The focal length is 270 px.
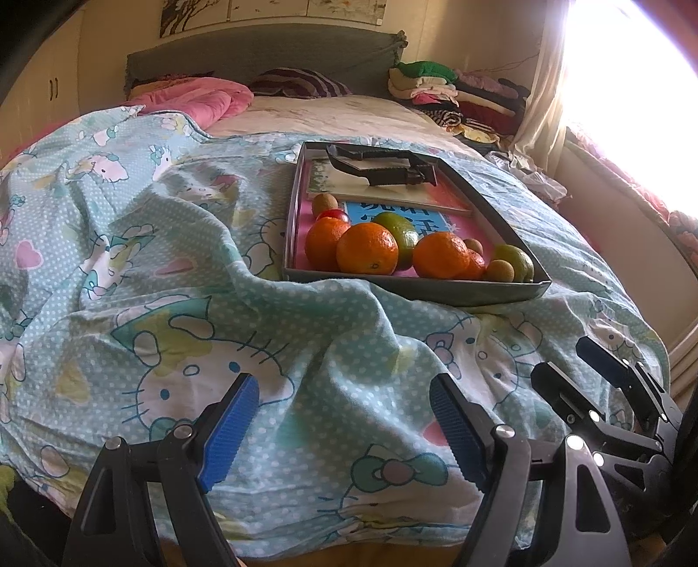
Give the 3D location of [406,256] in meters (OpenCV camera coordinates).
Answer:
(0.042, -0.034, 0.181)

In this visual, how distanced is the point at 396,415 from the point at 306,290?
0.081m

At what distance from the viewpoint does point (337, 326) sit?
0.459 ft

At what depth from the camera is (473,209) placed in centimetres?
30.2

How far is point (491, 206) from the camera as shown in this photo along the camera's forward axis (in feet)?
0.896

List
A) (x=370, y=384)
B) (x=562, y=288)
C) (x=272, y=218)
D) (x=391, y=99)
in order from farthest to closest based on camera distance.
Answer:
(x=391, y=99) > (x=562, y=288) > (x=272, y=218) > (x=370, y=384)

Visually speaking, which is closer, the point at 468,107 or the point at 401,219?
the point at 401,219

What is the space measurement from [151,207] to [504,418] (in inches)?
14.26

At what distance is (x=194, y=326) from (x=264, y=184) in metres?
0.219

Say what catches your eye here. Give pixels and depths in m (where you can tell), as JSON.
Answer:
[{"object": "crumpled Hello Kitty quilt", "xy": [175, 305], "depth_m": 0.129}, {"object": "shallow grey box", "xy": [419, 290], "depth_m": 0.170}, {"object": "red fruit", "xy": [333, 215]}, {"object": "black folded stand", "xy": [384, 168], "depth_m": 0.287}]

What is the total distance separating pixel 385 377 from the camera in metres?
0.144

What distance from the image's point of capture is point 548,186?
3.419ft

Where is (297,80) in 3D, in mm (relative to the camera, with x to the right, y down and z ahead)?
(-278, -1262, 1088)

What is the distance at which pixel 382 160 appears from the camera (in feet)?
1.208

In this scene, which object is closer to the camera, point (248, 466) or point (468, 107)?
point (248, 466)

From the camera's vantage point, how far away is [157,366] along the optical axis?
0.125m

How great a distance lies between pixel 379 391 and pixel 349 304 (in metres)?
0.051

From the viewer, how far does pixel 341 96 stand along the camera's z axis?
4.058 feet
